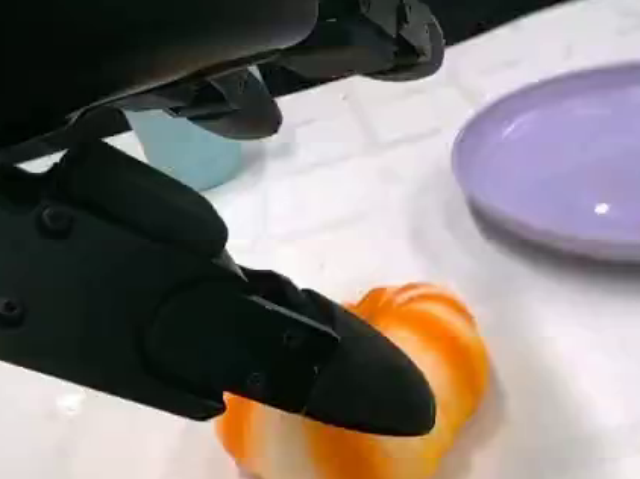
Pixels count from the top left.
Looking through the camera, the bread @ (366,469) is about 7.6 inches away.
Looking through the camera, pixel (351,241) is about 13.9 inches away.
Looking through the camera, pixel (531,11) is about 32.9 inches away.
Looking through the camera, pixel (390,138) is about 17.8 inches away.
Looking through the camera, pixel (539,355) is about 9.8 inches away.
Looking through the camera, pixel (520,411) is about 9.1 inches away.
